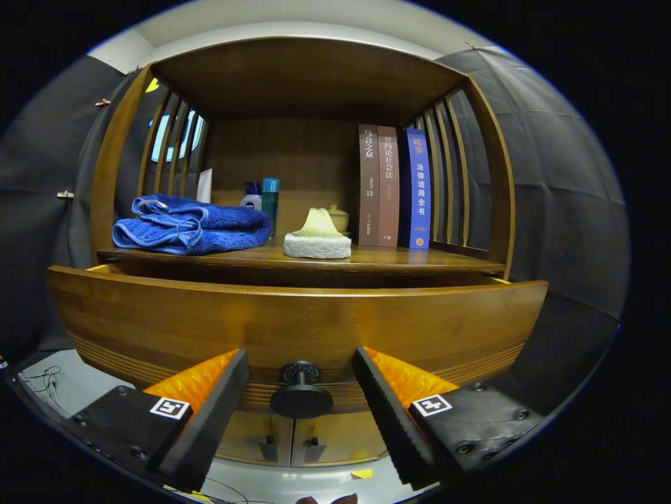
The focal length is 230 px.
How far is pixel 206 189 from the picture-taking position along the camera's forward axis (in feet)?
1.391

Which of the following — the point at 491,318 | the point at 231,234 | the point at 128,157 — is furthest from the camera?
the point at 128,157

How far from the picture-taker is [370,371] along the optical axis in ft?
0.371

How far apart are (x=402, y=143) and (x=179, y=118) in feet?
1.575

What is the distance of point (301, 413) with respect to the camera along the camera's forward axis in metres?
0.103

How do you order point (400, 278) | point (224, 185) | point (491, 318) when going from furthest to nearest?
point (224, 185)
point (400, 278)
point (491, 318)

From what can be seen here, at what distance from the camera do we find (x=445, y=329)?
0.154m

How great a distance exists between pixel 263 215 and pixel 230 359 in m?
0.264

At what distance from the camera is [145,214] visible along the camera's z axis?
0.733ft

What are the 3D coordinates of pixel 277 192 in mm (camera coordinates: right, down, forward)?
(-117, -143, 453)

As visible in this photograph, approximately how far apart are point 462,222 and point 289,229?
385mm

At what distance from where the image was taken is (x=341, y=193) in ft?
1.823

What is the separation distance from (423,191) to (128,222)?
0.480 metres

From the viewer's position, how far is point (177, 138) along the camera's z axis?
33.2 cm

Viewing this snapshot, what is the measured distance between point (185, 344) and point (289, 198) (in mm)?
472

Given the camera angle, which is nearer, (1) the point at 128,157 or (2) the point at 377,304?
(2) the point at 377,304

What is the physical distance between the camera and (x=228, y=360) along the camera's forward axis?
113 millimetres

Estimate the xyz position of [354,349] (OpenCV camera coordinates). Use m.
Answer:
(0.015, 0.075, 0.143)

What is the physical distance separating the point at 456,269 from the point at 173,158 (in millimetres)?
524

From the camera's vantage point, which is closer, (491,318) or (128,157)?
(491,318)

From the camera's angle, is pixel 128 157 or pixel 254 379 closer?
pixel 254 379

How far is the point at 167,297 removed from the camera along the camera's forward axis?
11.8 centimetres

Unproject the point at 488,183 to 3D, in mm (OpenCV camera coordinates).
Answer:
(631, -317, 736)
